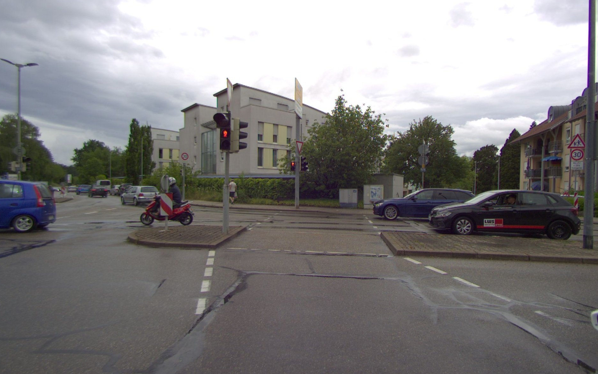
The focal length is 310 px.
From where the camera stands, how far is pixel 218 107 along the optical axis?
7.99 metres

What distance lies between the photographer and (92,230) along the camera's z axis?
7850mm

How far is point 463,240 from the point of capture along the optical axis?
7.36m

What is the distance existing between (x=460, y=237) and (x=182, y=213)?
28.3 feet

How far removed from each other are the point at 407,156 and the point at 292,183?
23.1 meters

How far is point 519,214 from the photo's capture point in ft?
30.0

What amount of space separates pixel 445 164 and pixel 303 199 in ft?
84.6

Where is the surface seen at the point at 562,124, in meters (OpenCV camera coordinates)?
(28.73, -6.59, 33.76)

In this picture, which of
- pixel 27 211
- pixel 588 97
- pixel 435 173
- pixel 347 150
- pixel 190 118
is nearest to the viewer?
pixel 588 97

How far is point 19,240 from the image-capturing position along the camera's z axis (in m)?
8.66

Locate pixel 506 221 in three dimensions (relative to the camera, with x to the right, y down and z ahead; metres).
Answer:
(6.18, 0.99, 9.23)

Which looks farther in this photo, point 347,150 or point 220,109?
point 347,150

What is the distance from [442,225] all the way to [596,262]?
15.3ft

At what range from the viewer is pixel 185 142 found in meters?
50.0

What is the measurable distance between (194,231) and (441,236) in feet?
20.0

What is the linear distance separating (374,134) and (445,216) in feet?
33.9

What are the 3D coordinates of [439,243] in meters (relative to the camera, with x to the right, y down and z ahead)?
(3.18, 1.22, 7.03)

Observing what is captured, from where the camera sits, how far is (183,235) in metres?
7.02

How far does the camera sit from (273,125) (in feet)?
120

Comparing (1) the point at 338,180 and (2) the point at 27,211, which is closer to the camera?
(2) the point at 27,211

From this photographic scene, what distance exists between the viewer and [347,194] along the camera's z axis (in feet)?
62.9

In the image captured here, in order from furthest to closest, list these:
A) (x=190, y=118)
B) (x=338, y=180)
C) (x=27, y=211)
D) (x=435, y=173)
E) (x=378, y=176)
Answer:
(x=190, y=118) → (x=435, y=173) → (x=378, y=176) → (x=338, y=180) → (x=27, y=211)

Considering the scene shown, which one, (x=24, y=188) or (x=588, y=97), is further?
(x=24, y=188)
